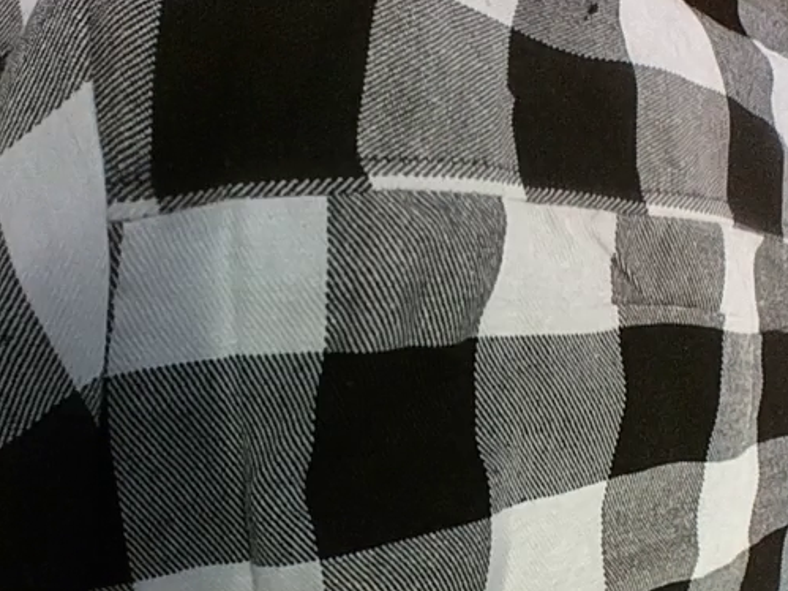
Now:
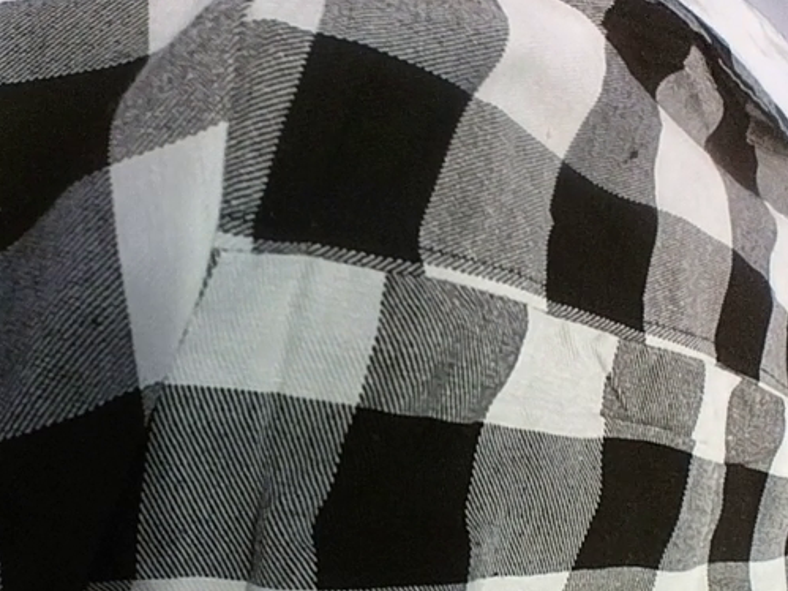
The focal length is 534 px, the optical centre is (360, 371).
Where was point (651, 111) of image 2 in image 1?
out of view
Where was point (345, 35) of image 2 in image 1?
out of view
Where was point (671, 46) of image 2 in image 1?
out of view
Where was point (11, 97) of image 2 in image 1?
moved
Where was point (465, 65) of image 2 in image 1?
out of view
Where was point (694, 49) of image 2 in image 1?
out of view
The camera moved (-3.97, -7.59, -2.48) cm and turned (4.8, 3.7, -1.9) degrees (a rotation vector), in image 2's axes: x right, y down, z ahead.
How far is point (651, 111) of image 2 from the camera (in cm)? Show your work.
Same point in image 1: out of view, so can't triangulate
Estimated depth: about 13.3 cm
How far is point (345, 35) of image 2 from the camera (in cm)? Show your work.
Same point in image 1: out of view, so can't triangulate
Estimated depth: about 8.5 cm
